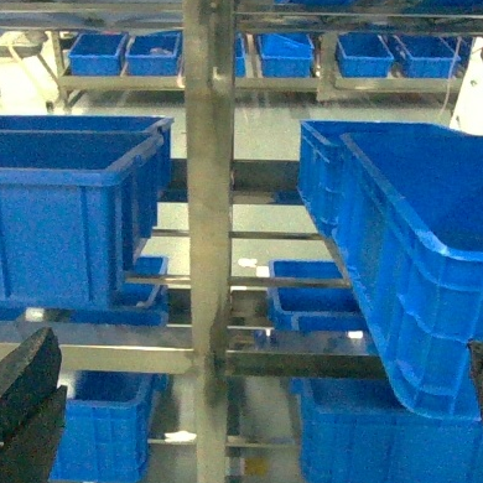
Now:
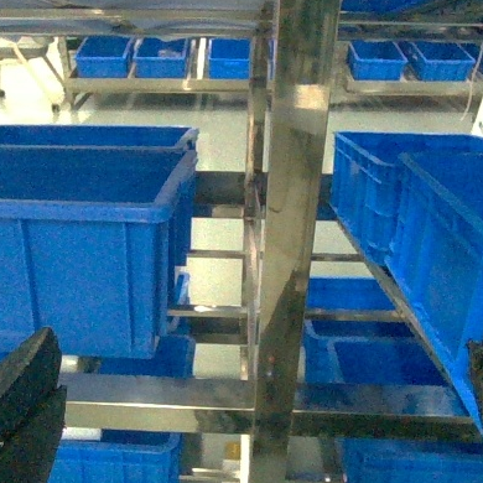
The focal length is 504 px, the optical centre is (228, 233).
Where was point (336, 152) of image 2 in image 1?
[301, 140]
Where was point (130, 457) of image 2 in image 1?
[99, 412]
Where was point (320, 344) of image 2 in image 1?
[285, 318]
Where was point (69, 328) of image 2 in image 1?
[34, 281]
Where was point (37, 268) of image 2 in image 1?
[6, 228]
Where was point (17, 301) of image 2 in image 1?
out of view
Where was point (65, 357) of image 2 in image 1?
[32, 309]
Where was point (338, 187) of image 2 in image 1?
[303, 172]
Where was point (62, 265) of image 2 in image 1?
[27, 225]
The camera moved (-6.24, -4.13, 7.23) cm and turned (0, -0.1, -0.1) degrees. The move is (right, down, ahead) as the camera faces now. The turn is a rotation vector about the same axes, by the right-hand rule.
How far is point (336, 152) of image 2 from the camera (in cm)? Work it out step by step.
Same point in image 1: (301, 140)
Lens distortion: small
Without the rotation = (301, 140) rotated by (0, 0.1, 0.1) degrees = (302, 140)
Parallax in x = 302 - 336 = -34 px
Pixels from centre = 302 - 228 = 74 px
Depth = (focal length · move right - pixels from centre · move ahead) / parallax = (504 · (-6.24) - 74 · 7.23) / (-34) = (-3144.96 - 535.02) / (-34) = -3679.98 / (-34) = 108.2 cm
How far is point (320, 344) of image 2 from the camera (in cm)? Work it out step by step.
Same point in image 1: (285, 318)
Lens distortion: small
Without the rotation = (285, 318) rotated by (0, 0.1, 0.1) degrees = (286, 318)
Parallax in x = 286 - 320 = -34 px
Pixels from centre = 286 - 228 = 58 px
Depth = (focal length · move right - pixels from centre · move ahead) / parallax = (504 · (-6.24) - 58 · 7.23) / (-34) = (-3144.96 - 419.34) / (-34) = -3564.3 / (-34) = 104.8 cm
